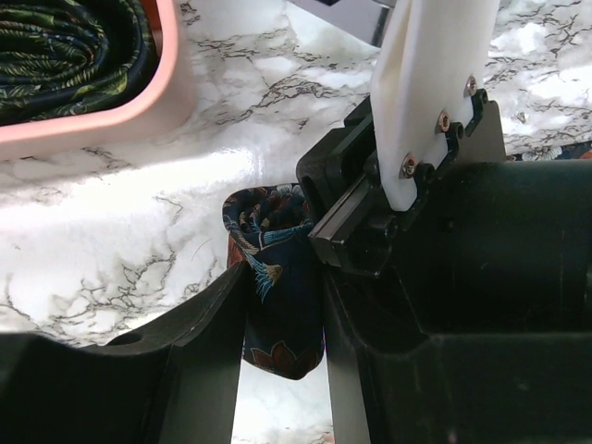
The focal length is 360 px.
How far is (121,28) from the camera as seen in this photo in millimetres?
130

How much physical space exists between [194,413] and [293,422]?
17.5 centimetres

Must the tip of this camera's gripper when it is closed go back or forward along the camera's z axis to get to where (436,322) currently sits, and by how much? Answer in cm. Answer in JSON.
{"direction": "back", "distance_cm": 5.1}

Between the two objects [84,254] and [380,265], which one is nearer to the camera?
[380,265]

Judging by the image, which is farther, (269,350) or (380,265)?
(269,350)

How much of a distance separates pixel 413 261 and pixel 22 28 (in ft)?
0.551

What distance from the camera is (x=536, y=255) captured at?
7.9cm

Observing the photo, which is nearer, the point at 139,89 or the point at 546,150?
the point at 139,89

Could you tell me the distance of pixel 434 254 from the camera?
0.310 feet

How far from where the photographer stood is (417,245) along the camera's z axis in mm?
88

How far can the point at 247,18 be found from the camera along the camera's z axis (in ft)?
0.645

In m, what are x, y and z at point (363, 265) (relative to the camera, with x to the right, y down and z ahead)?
(0.014, 0.009, 0.079)

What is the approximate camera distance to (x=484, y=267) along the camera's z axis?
8.7 centimetres

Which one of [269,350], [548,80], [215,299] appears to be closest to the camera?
[215,299]

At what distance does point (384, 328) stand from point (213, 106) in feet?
0.535

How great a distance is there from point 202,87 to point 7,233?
13.4 centimetres

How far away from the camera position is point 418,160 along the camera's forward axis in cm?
8.7

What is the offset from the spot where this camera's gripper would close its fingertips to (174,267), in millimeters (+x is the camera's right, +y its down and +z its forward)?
(-65, 5, 59)

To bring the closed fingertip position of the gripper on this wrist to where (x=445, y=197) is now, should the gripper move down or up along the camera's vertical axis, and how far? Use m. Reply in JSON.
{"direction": "up", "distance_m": 0.026}

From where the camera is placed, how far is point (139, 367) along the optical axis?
1.95 inches

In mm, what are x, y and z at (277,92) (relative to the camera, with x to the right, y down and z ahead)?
(-11, -75, 202)

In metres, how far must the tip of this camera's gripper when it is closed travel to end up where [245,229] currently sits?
0.024

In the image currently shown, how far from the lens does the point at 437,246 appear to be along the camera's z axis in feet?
0.310

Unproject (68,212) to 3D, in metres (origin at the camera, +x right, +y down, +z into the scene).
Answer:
(-0.128, -0.008, 0.199)

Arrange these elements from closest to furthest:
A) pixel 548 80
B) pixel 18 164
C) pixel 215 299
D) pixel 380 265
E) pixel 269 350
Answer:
pixel 380 265, pixel 215 299, pixel 269 350, pixel 18 164, pixel 548 80

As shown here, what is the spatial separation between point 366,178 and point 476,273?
35 millimetres

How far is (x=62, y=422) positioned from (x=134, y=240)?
17.9 centimetres
